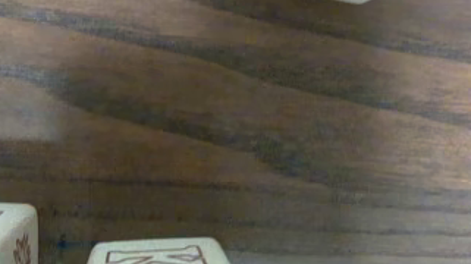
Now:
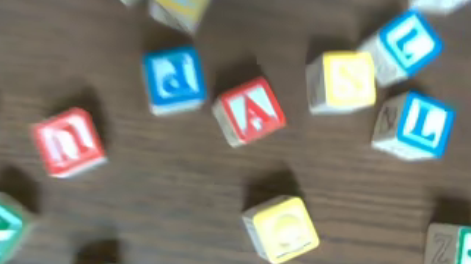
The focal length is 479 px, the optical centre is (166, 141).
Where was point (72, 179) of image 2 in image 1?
out of view
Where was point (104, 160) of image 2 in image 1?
out of view
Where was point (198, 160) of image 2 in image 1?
out of view
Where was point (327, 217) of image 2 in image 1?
out of view
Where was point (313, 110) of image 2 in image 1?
out of view
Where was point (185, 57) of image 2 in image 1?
out of view
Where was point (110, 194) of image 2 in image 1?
out of view
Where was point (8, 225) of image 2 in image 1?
out of view
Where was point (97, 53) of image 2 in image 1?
out of view
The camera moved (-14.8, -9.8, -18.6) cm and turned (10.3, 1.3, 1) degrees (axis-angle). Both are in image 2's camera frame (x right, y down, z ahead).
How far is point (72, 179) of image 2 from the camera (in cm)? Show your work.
Same point in image 1: out of view, so can't triangulate
Estimated depth ≈ 28.9 cm
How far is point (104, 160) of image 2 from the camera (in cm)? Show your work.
Same point in image 1: out of view, so can't triangulate
Estimated depth ≈ 29.2 cm
